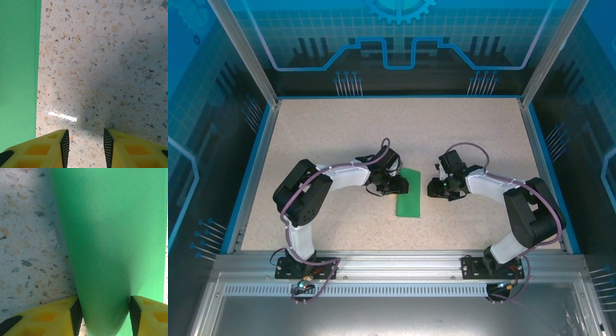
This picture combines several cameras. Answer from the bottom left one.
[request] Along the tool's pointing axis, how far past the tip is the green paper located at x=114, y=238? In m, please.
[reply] 0.007 metres
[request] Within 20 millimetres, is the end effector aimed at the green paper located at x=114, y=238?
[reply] no
